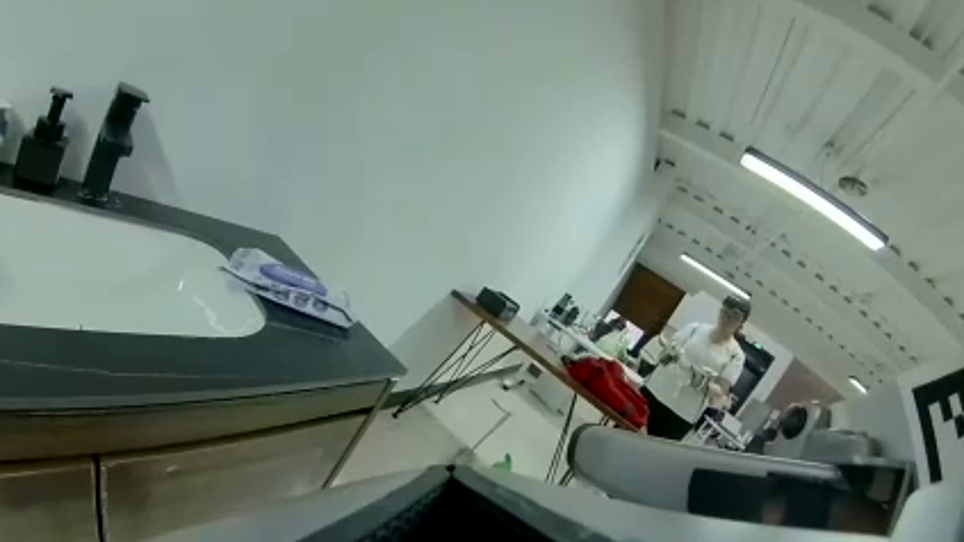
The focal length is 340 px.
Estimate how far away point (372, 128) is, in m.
0.790
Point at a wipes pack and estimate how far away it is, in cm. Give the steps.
Location: (288, 288)
Opposite edges: (229, 258), (353, 320)
Size in the image = √((353 - 229)² + (320 - 258)²) = 139 px
Real size ≈ 21.7 cm
Depth = focal length × real size / size in the image = 340 × 21.7 / 139 = 53.1 cm
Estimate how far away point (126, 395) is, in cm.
21.0
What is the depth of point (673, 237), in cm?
453.2
